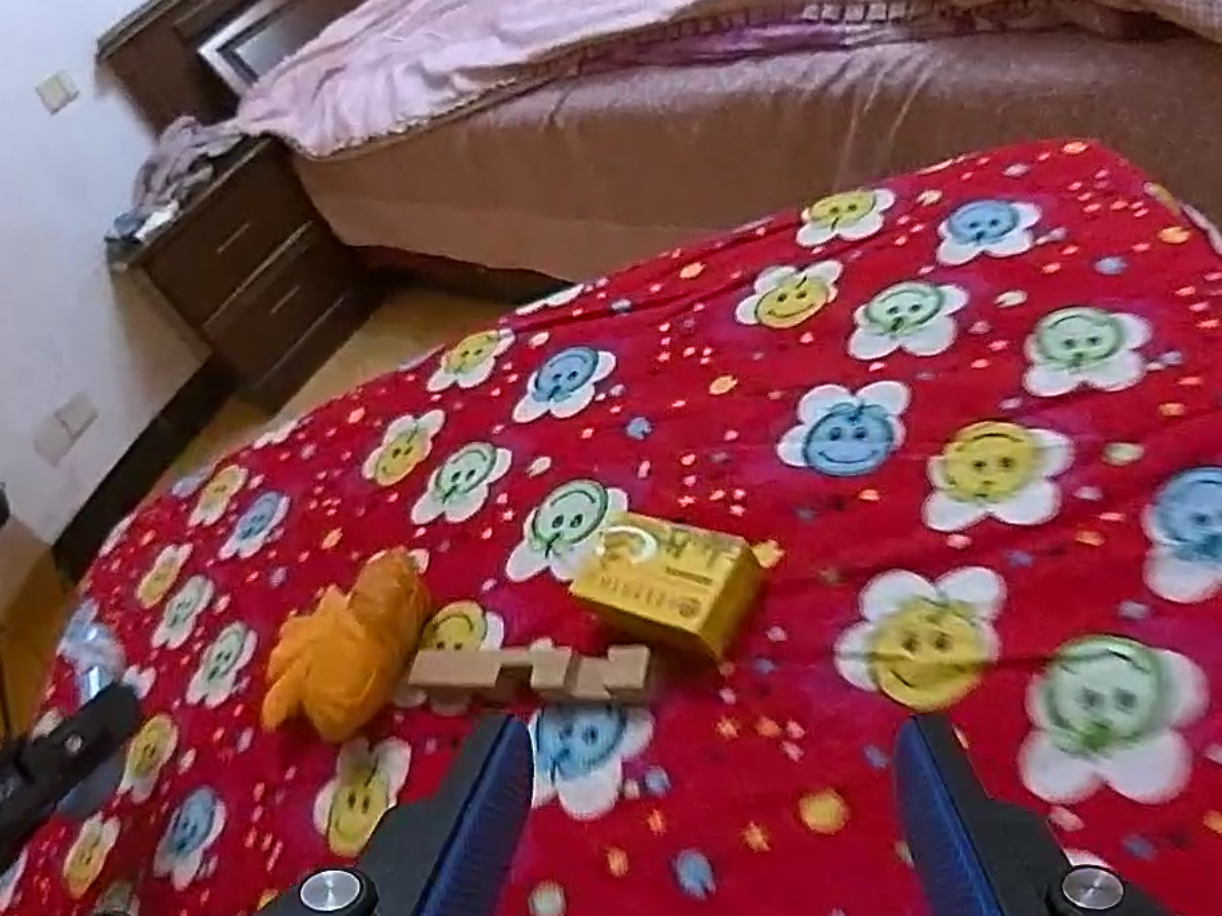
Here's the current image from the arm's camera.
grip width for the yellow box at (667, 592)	0.030 metres
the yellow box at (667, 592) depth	0.194 metres
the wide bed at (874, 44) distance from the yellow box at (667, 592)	0.688 metres
